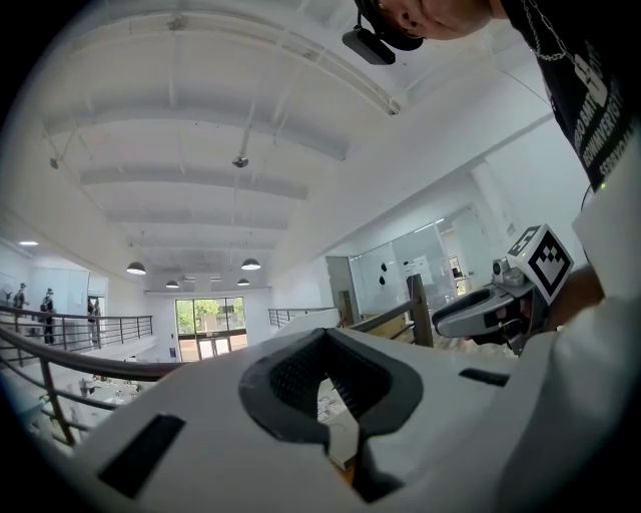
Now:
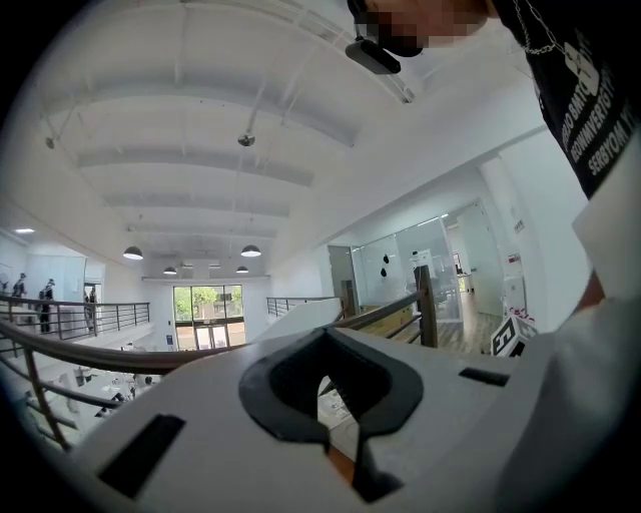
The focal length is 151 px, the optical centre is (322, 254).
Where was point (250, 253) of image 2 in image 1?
[251, 267]
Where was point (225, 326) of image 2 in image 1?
[228, 338]
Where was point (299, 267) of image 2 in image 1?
[299, 278]
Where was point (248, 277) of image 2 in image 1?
[250, 289]
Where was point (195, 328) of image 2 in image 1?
[198, 340]
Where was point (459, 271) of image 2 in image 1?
[458, 274]
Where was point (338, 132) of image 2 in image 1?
[328, 147]
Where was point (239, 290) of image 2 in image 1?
[241, 302]
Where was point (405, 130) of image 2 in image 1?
[392, 142]
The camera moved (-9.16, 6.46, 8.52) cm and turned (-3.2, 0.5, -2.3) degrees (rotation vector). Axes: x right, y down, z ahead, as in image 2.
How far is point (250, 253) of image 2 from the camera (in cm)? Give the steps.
Same point in image 1: (251, 267)
Lens distortion: small
Without the rotation = (251, 267) rotated by (3.2, -0.5, 2.3) degrees = (249, 256)
Shift in y = 256 - 253 = 3 px, too small to triangulate
Depth ≈ 383.6 cm
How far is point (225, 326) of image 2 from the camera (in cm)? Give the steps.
Same point in image 1: (228, 338)
Lens distortion: too large to triangulate
Depth ≈ 598.1 cm
